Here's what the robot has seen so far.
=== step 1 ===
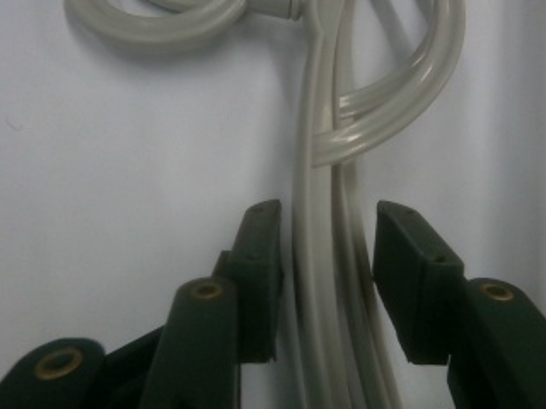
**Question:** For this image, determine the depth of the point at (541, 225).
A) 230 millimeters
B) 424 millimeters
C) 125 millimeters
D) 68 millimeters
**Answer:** C)

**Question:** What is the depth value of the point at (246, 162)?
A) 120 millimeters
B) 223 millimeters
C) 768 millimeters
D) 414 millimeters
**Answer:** A)

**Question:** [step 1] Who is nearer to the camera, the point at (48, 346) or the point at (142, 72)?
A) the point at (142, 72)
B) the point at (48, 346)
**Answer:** B)

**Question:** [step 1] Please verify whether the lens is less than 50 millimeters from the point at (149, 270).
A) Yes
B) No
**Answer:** B)

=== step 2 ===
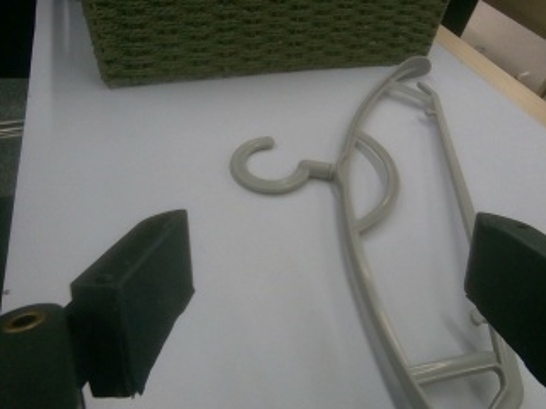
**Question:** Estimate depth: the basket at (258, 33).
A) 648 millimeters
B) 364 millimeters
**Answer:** B)

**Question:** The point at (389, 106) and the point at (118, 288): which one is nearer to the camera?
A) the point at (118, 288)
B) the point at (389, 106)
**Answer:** A)

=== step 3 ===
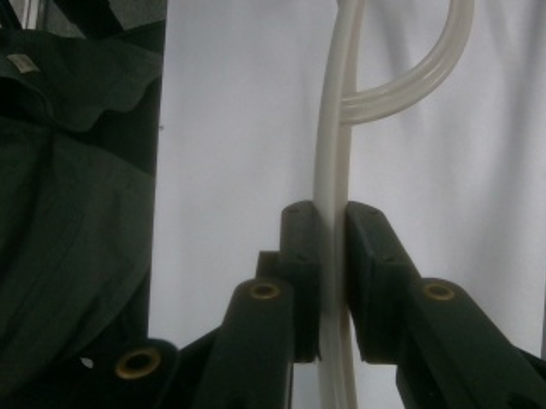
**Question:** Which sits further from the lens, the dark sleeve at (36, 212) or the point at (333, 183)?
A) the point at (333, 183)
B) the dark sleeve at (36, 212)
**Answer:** B)

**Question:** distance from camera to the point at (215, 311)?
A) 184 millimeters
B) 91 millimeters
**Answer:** A)

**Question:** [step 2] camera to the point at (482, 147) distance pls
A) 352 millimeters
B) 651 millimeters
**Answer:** A)

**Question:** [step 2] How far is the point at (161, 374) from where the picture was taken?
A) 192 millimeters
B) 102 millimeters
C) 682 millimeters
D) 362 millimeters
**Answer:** A)

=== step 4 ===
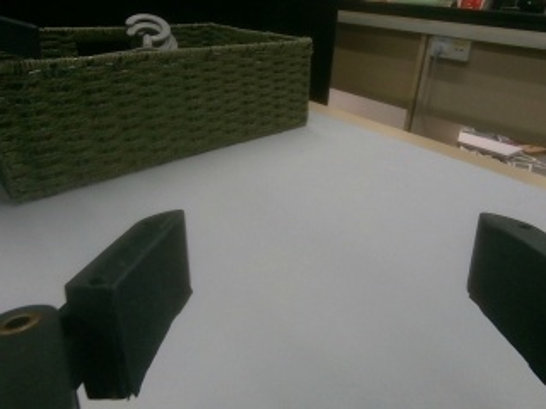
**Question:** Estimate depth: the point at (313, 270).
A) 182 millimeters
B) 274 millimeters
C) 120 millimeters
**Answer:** B)

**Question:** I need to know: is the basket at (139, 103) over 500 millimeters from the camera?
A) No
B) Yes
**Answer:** A)

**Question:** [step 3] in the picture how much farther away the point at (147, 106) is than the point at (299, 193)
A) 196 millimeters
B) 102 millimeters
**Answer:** A)

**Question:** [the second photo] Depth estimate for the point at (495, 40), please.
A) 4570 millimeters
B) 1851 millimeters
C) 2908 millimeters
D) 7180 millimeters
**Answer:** B)

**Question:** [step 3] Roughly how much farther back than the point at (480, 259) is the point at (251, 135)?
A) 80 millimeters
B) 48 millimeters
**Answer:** B)

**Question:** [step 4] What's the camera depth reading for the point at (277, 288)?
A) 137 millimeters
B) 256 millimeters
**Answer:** B)

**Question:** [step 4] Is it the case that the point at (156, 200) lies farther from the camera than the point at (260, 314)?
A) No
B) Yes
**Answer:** B)

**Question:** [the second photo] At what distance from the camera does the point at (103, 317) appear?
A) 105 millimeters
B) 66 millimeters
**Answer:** B)

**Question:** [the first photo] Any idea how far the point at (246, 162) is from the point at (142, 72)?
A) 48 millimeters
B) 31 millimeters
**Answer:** A)

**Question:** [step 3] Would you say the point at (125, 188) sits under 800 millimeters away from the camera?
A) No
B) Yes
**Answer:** B)

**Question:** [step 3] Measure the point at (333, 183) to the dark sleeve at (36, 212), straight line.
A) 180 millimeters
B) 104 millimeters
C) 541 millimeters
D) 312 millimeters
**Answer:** D)

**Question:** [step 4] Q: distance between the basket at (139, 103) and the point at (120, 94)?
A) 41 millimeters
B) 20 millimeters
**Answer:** B)

